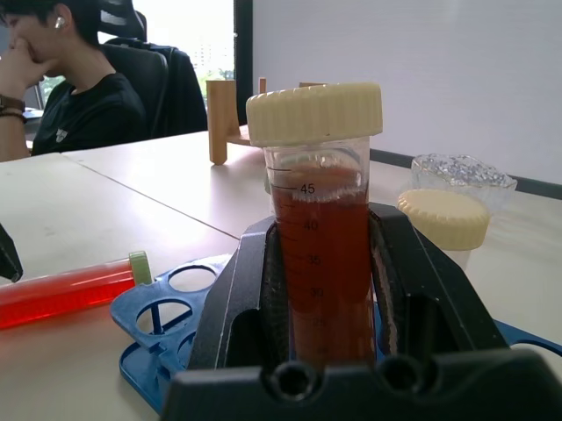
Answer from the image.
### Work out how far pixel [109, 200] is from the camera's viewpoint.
The distance from the camera to pixel [109, 200] is 39.2 cm.

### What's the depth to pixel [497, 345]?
From the viewpoint of this photo, pixel [497, 345] is 6.1 cm away.

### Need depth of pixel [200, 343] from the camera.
Pixel [200, 343] is at a depth of 6.4 cm.

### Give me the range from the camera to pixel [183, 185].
The camera sees pixel [183, 185] at a depth of 46.4 cm.

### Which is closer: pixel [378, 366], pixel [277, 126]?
Out of pixel [378, 366] and pixel [277, 126], closest to the camera is pixel [378, 366].

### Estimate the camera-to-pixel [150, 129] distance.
In this image, the depth of pixel [150, 129] is roughly 89.7 cm.

